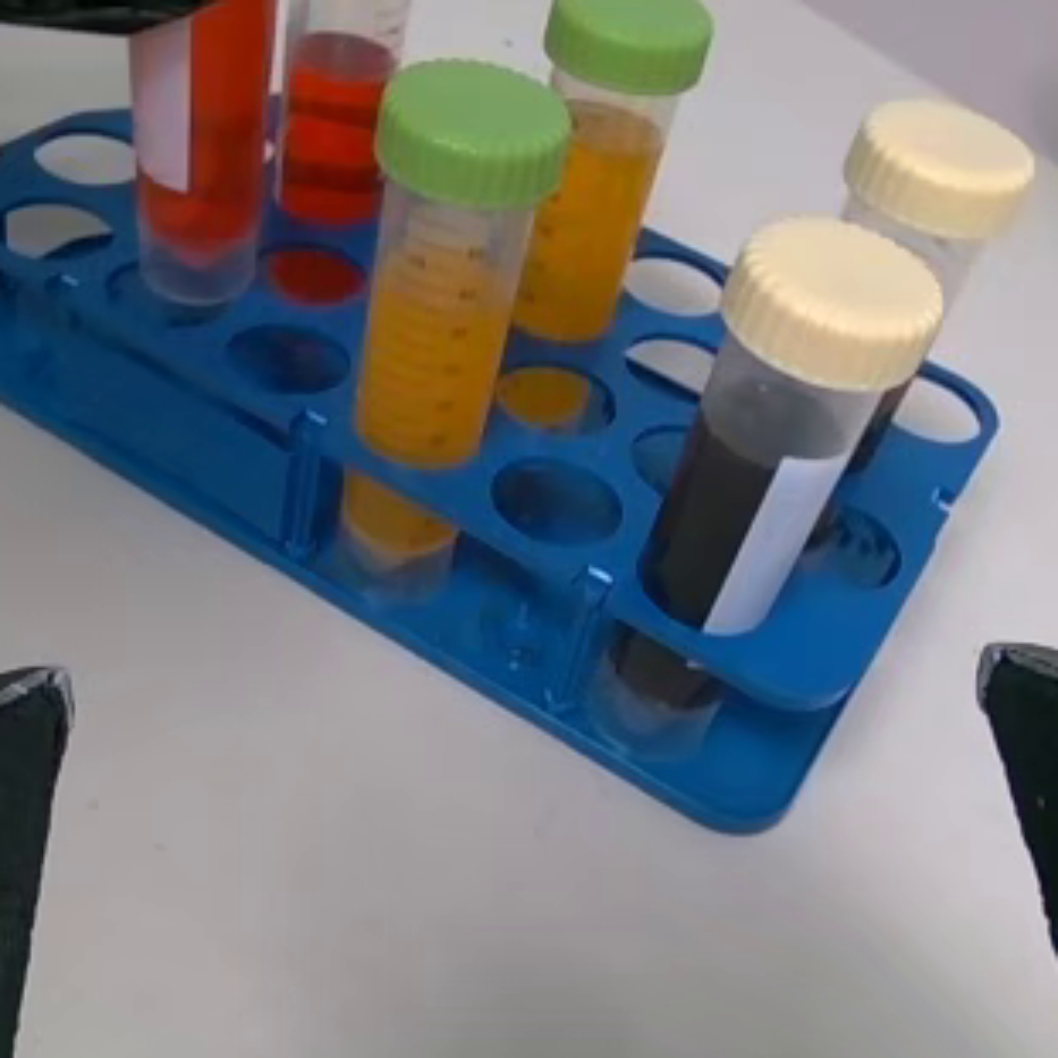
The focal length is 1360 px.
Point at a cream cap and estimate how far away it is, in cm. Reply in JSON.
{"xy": [828, 297], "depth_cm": 21.5}
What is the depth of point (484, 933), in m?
0.259
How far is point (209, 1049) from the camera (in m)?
0.234
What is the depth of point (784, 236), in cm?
22.5
